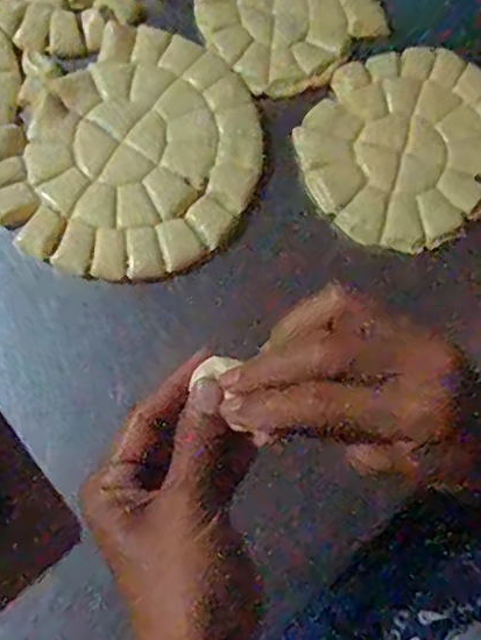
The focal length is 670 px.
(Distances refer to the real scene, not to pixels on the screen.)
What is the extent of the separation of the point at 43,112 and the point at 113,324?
0.204m

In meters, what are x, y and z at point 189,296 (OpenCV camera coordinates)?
(-0.043, -0.020, 0.549)

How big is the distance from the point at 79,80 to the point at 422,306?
0.362m

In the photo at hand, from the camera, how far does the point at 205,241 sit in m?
0.566

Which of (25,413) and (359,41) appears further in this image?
(359,41)

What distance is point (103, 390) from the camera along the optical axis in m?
0.526

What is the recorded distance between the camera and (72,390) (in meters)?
0.525

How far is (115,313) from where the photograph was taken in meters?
0.544

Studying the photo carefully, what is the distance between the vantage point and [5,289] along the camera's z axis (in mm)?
544

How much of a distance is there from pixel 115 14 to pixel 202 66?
0.311 ft

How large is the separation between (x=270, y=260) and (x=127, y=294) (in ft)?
0.409

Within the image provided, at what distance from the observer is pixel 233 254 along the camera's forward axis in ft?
1.866

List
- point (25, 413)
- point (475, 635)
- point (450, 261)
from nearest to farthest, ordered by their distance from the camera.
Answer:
1. point (475, 635)
2. point (25, 413)
3. point (450, 261)

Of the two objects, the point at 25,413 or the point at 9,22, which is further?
the point at 9,22

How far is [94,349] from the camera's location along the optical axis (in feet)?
1.758

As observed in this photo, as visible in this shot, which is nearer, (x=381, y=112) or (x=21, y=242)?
(x=21, y=242)

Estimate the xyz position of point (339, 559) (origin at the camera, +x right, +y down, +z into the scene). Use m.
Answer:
(0.050, 0.122, 0.346)

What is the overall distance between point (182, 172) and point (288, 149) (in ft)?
0.324

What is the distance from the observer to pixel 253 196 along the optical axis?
23.03 inches

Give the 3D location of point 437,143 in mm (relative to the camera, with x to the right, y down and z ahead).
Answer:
(174, -157, 615)

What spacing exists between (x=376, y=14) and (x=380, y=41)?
3.2cm

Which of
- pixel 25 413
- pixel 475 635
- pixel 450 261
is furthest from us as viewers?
pixel 450 261

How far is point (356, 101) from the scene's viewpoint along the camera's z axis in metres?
0.616
